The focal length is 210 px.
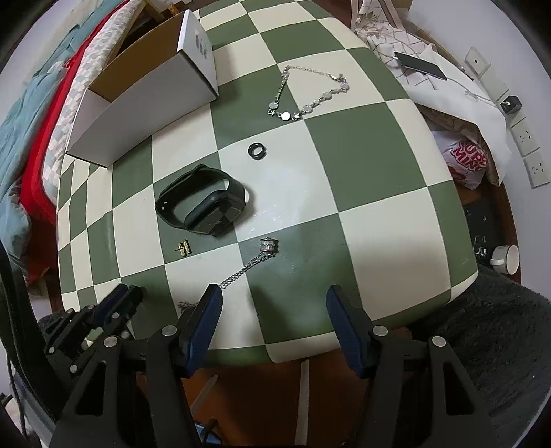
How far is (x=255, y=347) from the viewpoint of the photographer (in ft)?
0.49

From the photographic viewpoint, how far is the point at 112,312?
12.9cm

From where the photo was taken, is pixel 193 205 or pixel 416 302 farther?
pixel 193 205

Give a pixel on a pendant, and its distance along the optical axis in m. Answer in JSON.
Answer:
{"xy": [268, 246], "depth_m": 0.150}

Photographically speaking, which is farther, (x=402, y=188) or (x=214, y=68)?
(x=214, y=68)

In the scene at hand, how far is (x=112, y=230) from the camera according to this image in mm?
193

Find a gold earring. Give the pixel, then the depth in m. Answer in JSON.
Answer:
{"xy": [184, 247], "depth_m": 0.166}

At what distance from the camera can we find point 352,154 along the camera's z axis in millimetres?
142

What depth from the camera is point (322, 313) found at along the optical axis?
0.458 feet

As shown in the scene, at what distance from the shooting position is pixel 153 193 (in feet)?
0.59

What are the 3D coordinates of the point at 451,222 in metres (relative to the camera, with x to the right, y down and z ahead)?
(0.136, -0.009, 0.121)

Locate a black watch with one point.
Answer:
[203, 201]

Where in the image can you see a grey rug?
[489,338]

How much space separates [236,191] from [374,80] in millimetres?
161

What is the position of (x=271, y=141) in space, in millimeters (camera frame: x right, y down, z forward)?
(-2, -73, 156)

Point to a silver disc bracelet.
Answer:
(310,93)

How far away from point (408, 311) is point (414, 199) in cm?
8.2

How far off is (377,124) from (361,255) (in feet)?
0.34

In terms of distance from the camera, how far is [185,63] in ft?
0.38

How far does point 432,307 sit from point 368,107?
167 millimetres

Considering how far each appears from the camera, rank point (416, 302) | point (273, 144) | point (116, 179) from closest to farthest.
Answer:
point (416, 302) → point (273, 144) → point (116, 179)

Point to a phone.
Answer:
[419,65]

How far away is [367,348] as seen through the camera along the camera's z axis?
67 mm
